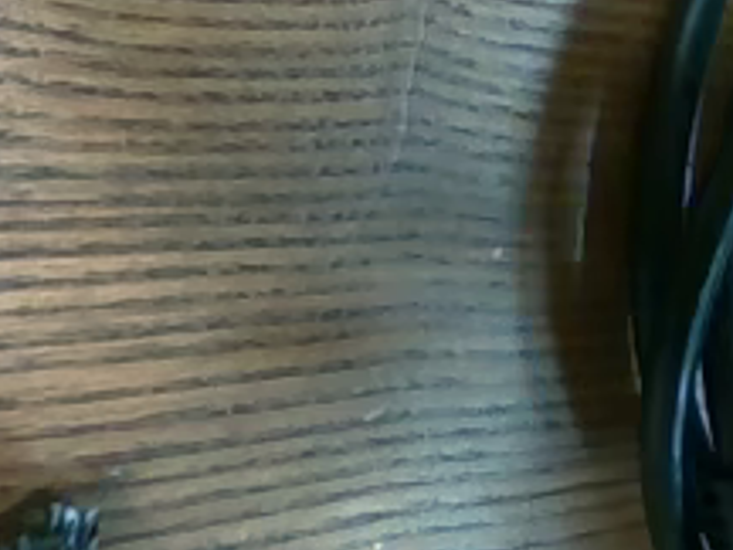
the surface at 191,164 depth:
99 millimetres
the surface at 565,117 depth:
113 millimetres
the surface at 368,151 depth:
106 millimetres
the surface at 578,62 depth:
112 millimetres
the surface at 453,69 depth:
107 millimetres
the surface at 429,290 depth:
113 millimetres
